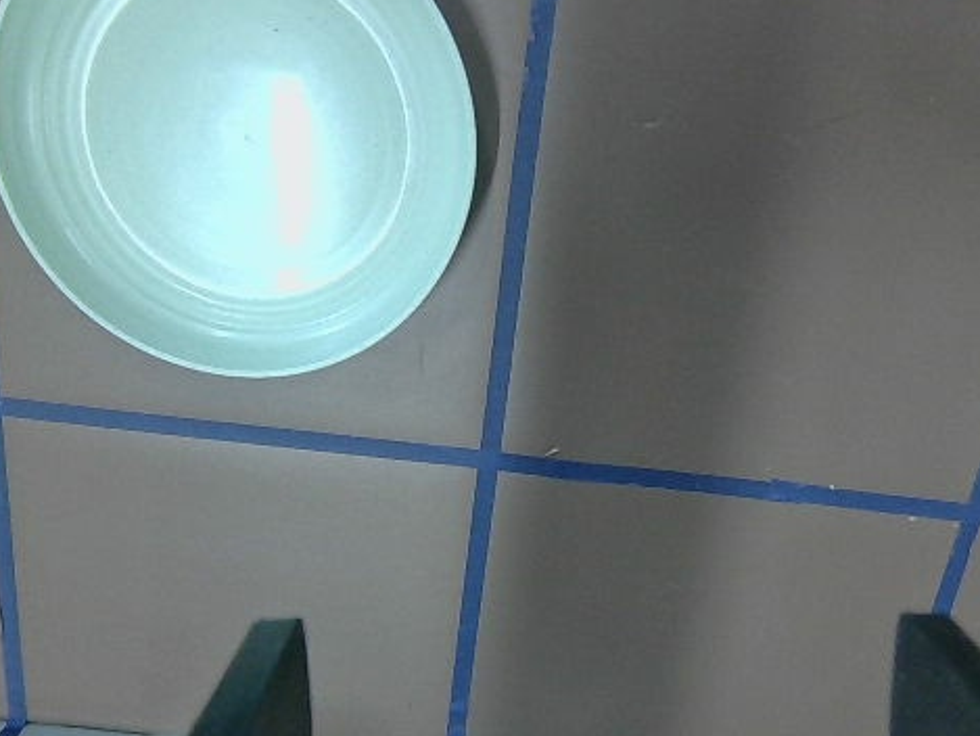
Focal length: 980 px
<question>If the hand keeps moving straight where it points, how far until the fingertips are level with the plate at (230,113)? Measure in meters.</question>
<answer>0.269 m ahead.</answer>
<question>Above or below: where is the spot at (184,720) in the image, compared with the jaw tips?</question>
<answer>The spot at (184,720) appears below the jaw tips in the image.</answer>
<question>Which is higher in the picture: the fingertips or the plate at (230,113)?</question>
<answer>The plate at (230,113) is higher in the picture.</answer>
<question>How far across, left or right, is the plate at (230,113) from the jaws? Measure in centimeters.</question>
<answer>14.1 cm left, approximately.</answer>
